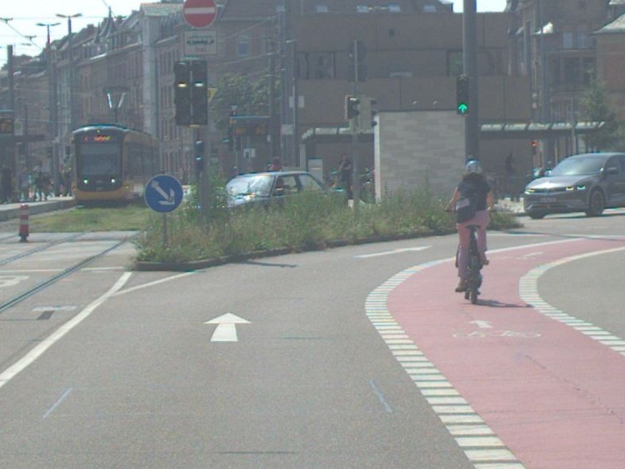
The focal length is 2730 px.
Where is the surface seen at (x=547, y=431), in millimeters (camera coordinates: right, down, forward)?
(1377, 1144, 16046)

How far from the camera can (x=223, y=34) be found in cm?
4578

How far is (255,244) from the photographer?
44235 mm

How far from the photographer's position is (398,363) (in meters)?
21.9

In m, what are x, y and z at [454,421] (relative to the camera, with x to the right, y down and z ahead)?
(0.87, 1.14, 16.71)

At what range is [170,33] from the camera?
45.7 meters

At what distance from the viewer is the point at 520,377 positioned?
20266 millimetres

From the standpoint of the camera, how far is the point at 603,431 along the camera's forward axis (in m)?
16.0

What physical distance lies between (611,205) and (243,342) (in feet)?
145

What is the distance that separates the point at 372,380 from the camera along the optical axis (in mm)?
20206

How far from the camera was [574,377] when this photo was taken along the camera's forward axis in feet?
66.3

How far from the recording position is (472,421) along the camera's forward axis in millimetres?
16635

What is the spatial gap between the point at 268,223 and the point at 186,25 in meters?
3.67

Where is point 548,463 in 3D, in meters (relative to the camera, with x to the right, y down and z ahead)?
(1.21, 1.17, 13.99)
